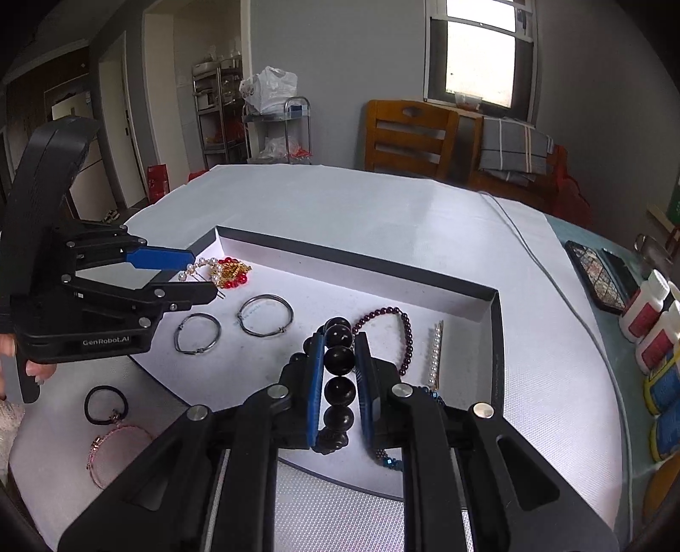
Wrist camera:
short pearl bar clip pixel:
(436, 355)
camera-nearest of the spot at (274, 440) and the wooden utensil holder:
not in frame
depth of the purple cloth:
purple cloth not found
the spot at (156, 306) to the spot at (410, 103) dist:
46.5 in
